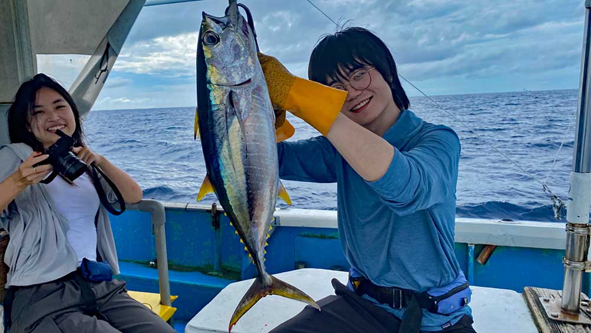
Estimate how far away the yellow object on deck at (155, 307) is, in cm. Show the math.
Opposite edges: (127, 291), (176, 298)
Real size ~ 33.4 cm
Apparent size = sqrt((176 - 127)**2 + (298 - 291)**2) = 49 px
Focal length ~ 400 px
Depth = focal length * real size / apparent size = 400 * 33.4 / 49 = 272.7 cm
